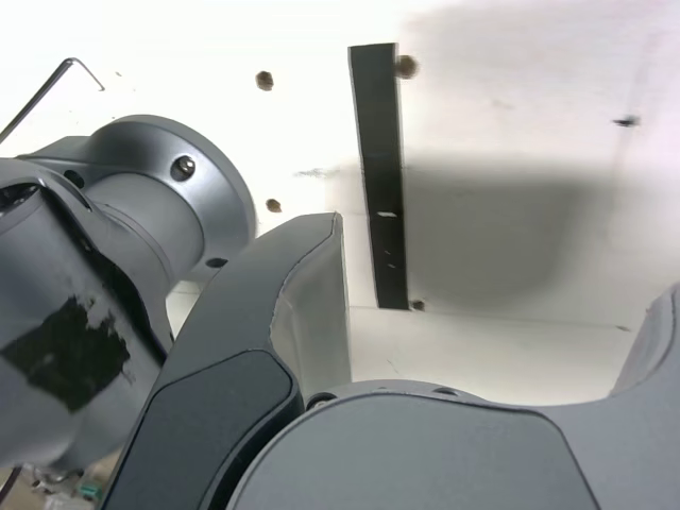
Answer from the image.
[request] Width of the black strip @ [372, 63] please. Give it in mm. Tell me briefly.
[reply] 18 mm, roughly.
